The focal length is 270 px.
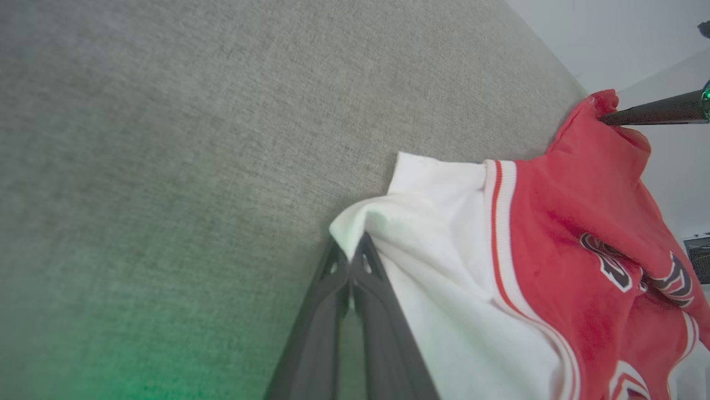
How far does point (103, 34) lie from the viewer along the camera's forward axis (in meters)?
0.073

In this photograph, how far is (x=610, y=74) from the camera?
0.553 m

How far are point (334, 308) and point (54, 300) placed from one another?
67 millimetres

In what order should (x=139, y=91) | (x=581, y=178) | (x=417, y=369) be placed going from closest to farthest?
(x=417, y=369)
(x=139, y=91)
(x=581, y=178)

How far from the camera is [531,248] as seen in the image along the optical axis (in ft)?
0.427

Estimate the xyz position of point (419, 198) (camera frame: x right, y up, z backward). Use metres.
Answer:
(0.027, -0.003, -0.111)

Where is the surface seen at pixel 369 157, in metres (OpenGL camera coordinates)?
(0.006, 0.014, -0.108)

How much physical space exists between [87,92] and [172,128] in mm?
22

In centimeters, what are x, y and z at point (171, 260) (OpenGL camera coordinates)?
(-4.9, -1.8, -7.2)

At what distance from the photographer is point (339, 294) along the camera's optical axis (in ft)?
0.233

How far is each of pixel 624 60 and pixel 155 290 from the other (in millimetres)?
800

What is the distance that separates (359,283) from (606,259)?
0.524 feet

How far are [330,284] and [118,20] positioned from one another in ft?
0.319

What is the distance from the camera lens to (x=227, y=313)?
77mm

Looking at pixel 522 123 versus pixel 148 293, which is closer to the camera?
pixel 148 293

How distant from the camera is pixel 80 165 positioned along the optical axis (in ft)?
0.216

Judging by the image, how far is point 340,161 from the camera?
10.1 centimetres

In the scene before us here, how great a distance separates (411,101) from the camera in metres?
0.125

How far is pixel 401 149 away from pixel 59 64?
111 mm

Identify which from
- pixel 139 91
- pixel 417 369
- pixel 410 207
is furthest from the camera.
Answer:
pixel 410 207

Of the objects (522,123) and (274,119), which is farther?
(522,123)

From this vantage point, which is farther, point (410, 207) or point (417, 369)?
point (410, 207)

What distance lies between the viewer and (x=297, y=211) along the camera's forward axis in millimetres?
90
